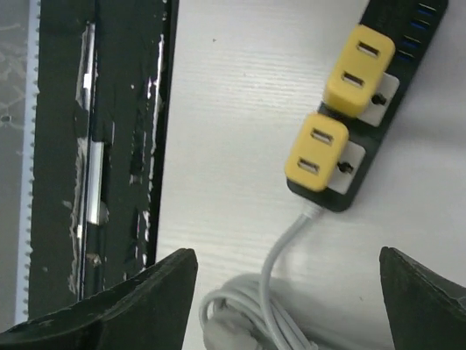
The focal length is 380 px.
<question>Suppose the image is mirrored across its horizontal midline. Is the yellow plug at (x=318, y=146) then right or left of centre?</question>
<answer>right</answer>
<question>If your gaze crosses the photo side to side and lands on the black power strip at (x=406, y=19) earlier than the yellow plug, which edge is it heading toward, left or right?</question>
<answer>left</answer>
<question>If an object at the centre and the black power strip were listed from left to right, would the black power strip be listed before or after the centre object?</question>
<answer>after</answer>
